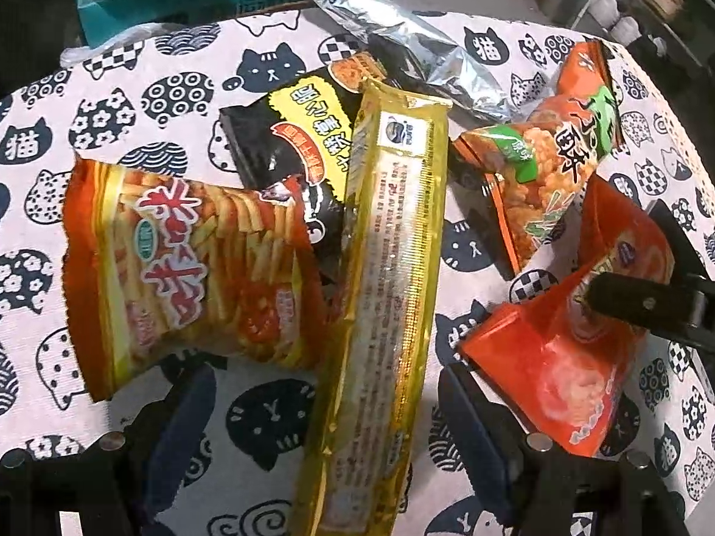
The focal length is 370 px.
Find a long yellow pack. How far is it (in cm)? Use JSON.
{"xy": [382, 320], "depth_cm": 11.8}
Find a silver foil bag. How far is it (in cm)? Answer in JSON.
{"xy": [412, 40], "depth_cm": 17.6}
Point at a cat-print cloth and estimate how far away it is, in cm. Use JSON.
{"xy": [181, 89], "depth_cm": 18.1}
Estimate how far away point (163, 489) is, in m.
0.068
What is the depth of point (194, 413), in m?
0.092
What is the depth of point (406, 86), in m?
0.176
